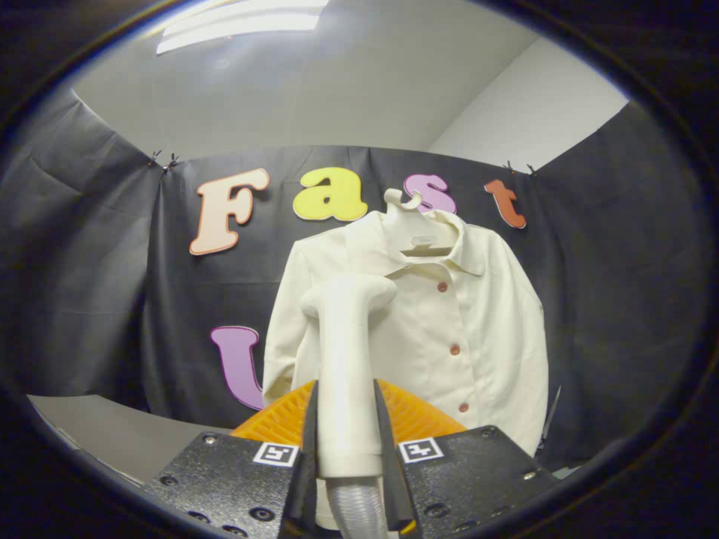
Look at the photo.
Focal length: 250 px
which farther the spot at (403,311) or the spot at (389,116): the spot at (389,116)
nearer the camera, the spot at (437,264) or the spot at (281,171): the spot at (437,264)
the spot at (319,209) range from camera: 76.1 cm
